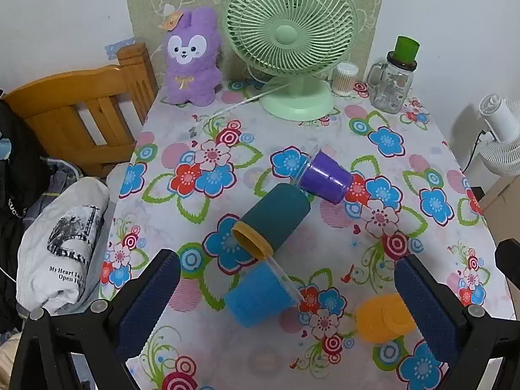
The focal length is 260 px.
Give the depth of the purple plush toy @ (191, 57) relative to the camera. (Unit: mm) 479 mm
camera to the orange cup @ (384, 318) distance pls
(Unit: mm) 240 mm
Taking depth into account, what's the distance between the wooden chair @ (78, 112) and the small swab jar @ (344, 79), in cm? 79.6 cm
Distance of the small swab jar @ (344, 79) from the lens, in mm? 579 mm
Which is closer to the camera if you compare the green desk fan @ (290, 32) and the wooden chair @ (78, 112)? the green desk fan
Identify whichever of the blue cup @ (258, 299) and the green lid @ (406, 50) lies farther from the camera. the green lid
